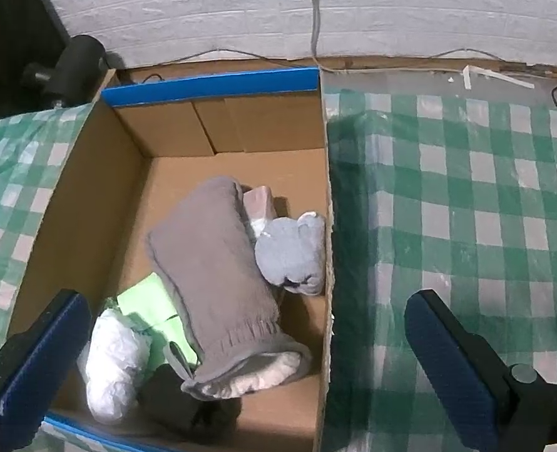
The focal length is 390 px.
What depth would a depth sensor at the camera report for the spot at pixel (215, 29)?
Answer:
0.899 m
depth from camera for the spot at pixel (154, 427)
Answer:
0.262 m
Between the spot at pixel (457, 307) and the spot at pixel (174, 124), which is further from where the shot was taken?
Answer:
the spot at pixel (174, 124)
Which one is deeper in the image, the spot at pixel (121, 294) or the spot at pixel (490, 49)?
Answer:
the spot at pixel (490, 49)
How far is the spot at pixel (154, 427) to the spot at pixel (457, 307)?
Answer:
0.270 m
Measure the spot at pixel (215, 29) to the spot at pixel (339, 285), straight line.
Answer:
0.829 m
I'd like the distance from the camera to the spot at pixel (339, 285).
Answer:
0.331 m
